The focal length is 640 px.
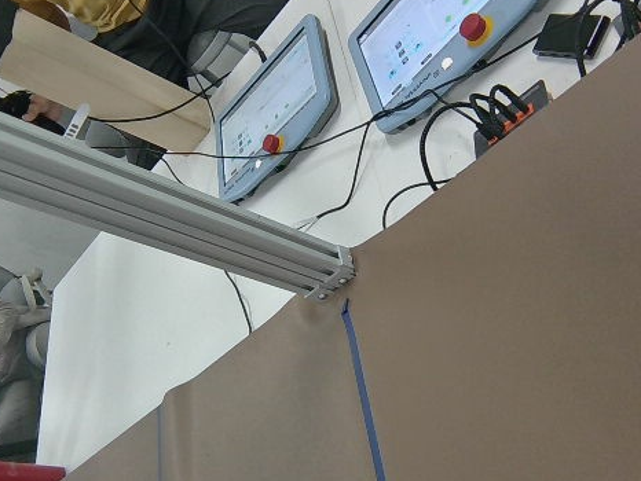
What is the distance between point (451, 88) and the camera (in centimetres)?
78.8

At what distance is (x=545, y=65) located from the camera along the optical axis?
0.693m

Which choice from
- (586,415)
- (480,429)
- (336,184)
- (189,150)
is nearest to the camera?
(586,415)

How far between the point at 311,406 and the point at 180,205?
26.1cm

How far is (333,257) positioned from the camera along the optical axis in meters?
0.652

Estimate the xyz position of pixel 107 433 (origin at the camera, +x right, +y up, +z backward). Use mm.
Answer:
(-428, -389, -1262)

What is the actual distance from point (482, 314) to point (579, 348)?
9.1 cm

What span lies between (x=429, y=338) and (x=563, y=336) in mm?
127

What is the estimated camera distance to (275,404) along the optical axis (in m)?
0.709

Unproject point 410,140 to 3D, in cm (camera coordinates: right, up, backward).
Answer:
(11.6, 12.8, -82.6)

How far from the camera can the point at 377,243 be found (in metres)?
0.655

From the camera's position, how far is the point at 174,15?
1488 mm

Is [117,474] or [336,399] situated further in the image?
[117,474]

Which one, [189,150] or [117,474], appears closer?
[117,474]

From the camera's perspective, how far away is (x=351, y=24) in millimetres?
1015

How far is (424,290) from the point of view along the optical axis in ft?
1.936

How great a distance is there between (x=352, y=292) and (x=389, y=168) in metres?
0.243

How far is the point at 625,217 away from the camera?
0.464 meters

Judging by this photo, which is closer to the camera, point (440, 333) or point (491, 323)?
point (491, 323)

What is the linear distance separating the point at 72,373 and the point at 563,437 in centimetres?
131.4

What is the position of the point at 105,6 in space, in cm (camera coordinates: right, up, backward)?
(-50.1, 54.6, -149.4)

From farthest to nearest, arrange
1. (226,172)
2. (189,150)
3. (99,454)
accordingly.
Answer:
(189,150) > (226,172) > (99,454)

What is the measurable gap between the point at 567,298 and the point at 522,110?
24.7 cm
